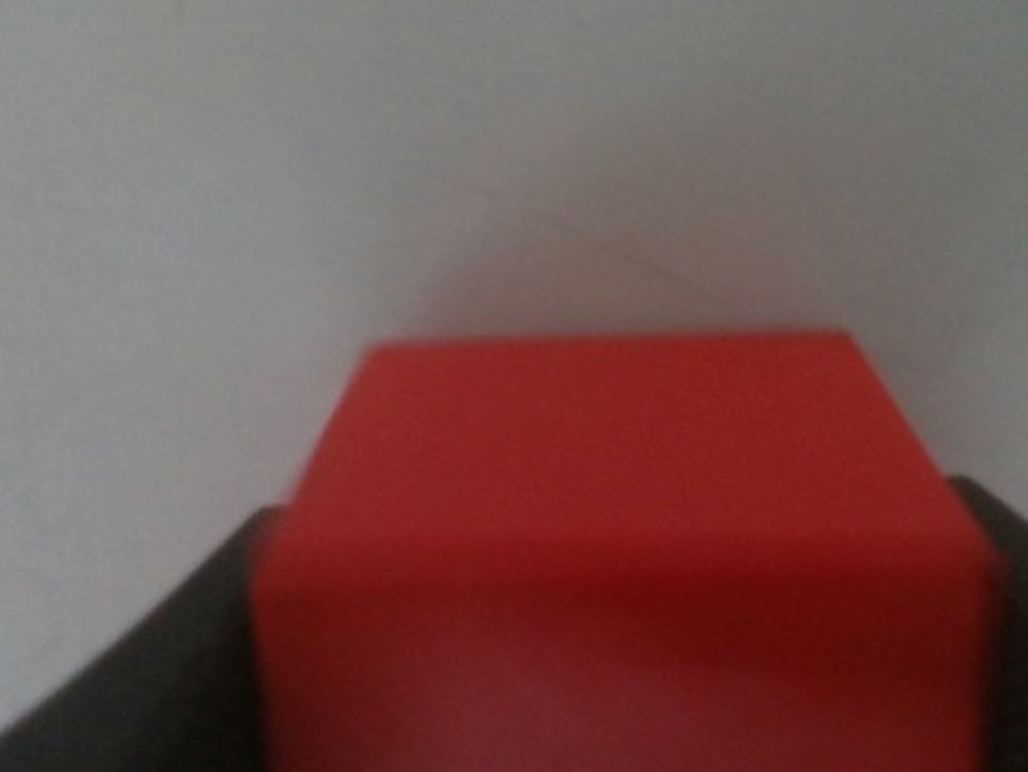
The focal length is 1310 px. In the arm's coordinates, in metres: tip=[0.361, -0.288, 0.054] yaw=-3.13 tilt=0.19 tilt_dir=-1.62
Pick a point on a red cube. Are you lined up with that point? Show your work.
Red cube: at (625, 549)
Where the gripper would land: (642, 580)
Offset right in the image: about -0.002 m
Offset up in the image: about 0.010 m
Image right, in the arm's axes = (cos(yaw), sin(yaw)) = (cos(-3.13), sin(-3.13)) = (-1.000, -0.012)
Image up, in the arm's axes = (-sin(yaw), cos(yaw)) = (0.012, -1.000)
Move = offset right * image right + offset up * image up = -0.002 * (-1.000, -0.012) + 0.010 * (0.012, -1.000) = (0.002, -0.010) m
Goal = tip + move = (0.361, -0.288) + (0.002, -0.010) = (0.363, -0.298) m
Length of the move = sqrt(0.002^2 + (-0.010)^2) = 0.010 m
Lined up (within 0.02 m)? 0.010 < 0.02, so yes
